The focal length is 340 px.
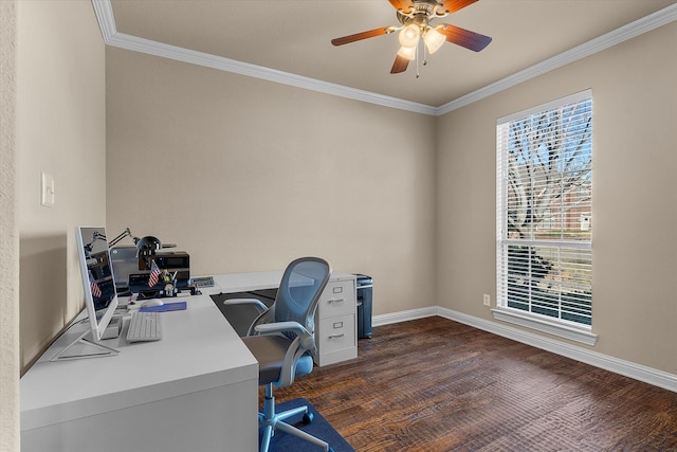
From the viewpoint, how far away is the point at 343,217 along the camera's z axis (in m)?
3.85

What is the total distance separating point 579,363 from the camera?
2.96 metres

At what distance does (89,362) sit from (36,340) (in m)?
0.23

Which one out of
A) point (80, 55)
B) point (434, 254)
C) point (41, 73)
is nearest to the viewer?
point (41, 73)

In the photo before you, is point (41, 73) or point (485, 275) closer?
point (41, 73)

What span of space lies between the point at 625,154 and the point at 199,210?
11.8 feet

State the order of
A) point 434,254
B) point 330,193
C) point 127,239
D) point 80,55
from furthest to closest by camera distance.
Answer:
point 434,254 > point 330,193 > point 127,239 > point 80,55

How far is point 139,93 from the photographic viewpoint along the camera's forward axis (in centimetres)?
287

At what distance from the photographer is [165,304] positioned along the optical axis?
196 centimetres

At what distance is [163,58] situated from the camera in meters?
2.96

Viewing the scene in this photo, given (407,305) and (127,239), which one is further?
(407,305)

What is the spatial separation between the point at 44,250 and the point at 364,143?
3.21 metres

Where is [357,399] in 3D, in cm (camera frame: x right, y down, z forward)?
(13, 121, 239)

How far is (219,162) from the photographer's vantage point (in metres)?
3.19

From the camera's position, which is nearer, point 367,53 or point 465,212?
point 367,53

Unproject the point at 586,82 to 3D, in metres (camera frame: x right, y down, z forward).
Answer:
(2.15, -1.25, 2.97)

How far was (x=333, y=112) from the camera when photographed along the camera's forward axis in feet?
12.4

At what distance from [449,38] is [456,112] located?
7.22 ft

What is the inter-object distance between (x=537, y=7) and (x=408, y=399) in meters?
2.88

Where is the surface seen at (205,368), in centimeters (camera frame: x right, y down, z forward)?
(-42, 45, 109)

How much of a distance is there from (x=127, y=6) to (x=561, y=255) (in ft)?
13.4

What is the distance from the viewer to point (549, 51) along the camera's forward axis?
9.89 ft

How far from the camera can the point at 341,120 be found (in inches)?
151
